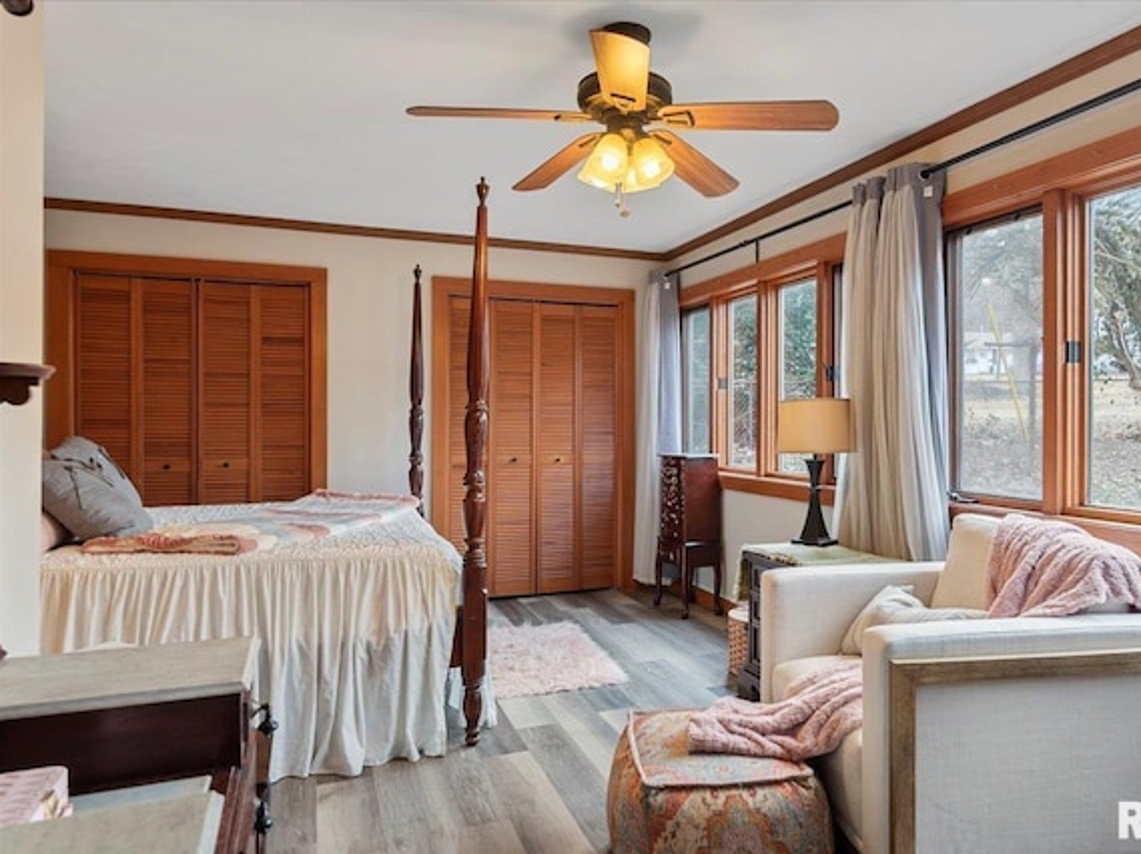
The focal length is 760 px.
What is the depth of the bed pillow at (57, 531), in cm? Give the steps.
Edge pixels: (45, 511), (45, 552)
Physical size ≈ 15.0 cm
Size in the image = 552 − 511 = 41 px
Depth = focal length × physical size ÷ size in the image = 760 × 15.0 ÷ 41 = 278.0 cm
